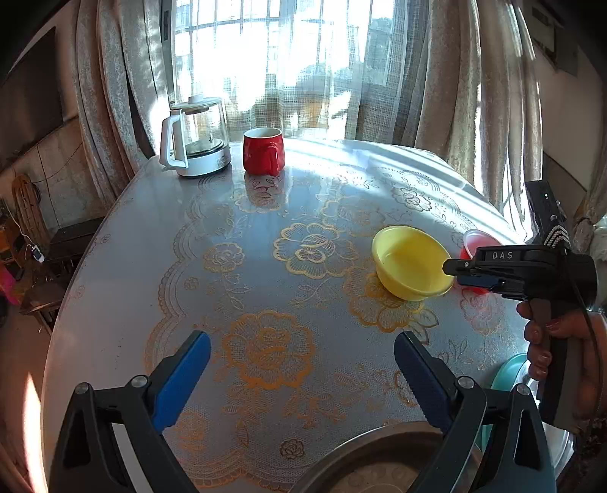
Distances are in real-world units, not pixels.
the spot at pixel (301, 251) ↔ the spot at pixel (172, 360) distance: 24.9 cm
camera range to the spot at pixel (216, 267): 29.1 cm
the spot at pixel (348, 285) camera range: 28.3 cm
the spot at pixel (172, 360) range from camera: 8.0 cm
the spot at pixel (415, 417) depth estimate: 17.5 cm
the spot at pixel (248, 187) minus the spot at pixel (301, 251) depth: 10.7 cm
distance the spot at pixel (348, 285) to the spot at pixel (155, 379): 24.4 cm
the spot at pixel (155, 379) camera distance: 6.6 cm
